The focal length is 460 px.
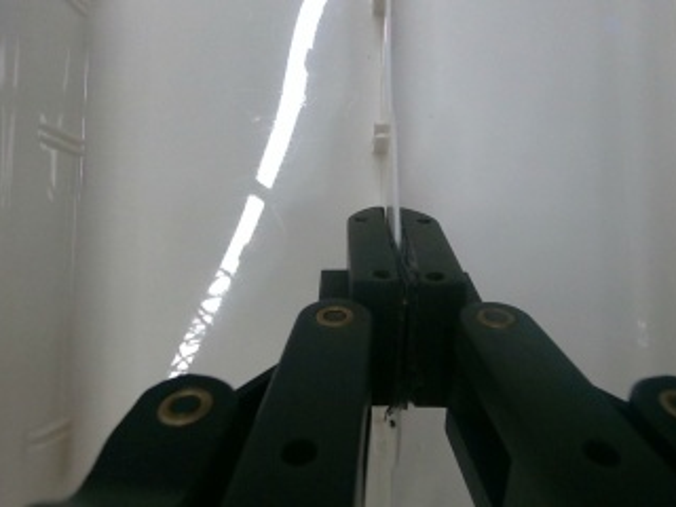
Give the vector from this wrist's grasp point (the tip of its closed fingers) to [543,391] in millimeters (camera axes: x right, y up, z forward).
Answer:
(13, -17, -50)

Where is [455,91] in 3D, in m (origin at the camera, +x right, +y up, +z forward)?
(0.046, 0.064, 0.179)

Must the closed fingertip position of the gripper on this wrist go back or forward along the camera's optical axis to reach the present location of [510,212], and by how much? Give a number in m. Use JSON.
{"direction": "forward", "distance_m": 0.064}

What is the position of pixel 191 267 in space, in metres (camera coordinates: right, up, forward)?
(-0.058, -0.005, 0.184)

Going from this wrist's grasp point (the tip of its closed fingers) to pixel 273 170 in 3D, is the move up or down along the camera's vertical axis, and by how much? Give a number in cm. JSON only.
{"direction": "up", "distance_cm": 3.5}

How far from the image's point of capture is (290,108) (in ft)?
0.602

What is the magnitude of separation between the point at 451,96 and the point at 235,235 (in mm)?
101

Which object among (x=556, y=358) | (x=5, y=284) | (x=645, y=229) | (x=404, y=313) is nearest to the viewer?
(x=556, y=358)

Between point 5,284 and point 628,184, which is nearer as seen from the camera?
point 5,284

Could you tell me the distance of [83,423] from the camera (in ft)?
0.597

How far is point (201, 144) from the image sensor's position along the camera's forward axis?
186mm

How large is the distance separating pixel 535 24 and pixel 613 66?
0.116 feet

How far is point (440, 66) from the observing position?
17.9cm

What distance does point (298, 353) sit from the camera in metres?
0.071

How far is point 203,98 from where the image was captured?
0.186 m

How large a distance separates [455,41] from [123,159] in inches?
5.53

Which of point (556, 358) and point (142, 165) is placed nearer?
point (556, 358)

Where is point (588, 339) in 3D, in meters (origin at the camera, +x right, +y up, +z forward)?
(0.097, -0.033, 0.172)

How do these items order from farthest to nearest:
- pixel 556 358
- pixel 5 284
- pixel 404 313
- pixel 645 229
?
pixel 645 229 > pixel 5 284 > pixel 404 313 > pixel 556 358

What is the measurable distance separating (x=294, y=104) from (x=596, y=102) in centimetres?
12.0

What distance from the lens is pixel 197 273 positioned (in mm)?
183

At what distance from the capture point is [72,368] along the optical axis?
0.601 ft

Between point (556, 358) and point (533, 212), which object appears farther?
point (533, 212)

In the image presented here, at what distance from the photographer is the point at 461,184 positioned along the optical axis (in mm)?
177

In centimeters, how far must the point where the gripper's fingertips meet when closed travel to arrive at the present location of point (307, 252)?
7.4

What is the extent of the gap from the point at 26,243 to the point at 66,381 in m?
0.055

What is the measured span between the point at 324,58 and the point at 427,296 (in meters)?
0.132
